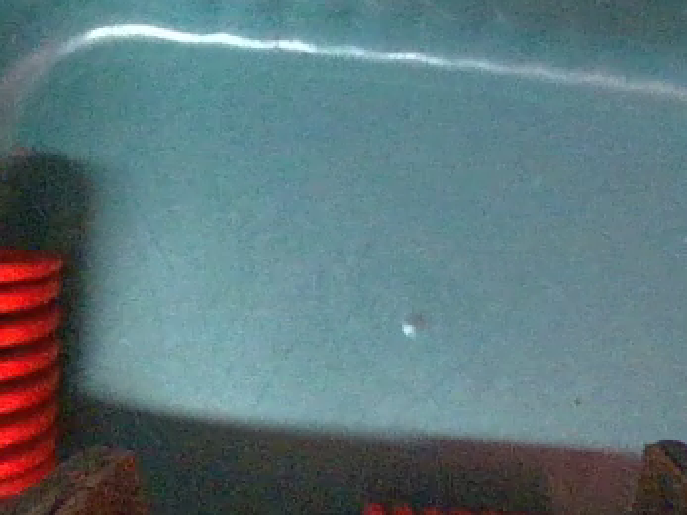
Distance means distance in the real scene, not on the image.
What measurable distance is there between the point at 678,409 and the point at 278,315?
0.343ft

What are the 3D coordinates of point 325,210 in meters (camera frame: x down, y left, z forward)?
(-0.012, 0.004, 0.190)

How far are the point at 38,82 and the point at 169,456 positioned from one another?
0.319 ft

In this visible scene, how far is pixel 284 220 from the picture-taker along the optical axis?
0.624ft

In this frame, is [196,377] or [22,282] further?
[196,377]

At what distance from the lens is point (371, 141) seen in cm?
18.7

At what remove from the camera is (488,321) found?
0.632 feet

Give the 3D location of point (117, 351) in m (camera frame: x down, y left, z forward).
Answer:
(0.023, 0.056, 0.195)

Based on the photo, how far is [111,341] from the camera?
7.66 inches

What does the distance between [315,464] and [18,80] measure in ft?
0.389

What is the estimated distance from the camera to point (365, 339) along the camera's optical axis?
7.62 inches

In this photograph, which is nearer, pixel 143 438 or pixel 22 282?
pixel 22 282

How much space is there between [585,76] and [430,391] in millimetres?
87

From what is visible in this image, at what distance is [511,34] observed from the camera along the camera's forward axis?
0.172 meters

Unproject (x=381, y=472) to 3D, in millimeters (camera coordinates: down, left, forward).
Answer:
(54, -10, 197)

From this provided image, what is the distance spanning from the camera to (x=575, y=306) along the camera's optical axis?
0.192 metres

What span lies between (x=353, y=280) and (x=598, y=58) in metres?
0.080

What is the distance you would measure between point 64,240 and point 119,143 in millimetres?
28

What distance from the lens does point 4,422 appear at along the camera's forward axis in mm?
171

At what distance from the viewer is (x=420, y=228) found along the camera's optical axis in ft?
0.624

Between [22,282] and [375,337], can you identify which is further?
[375,337]
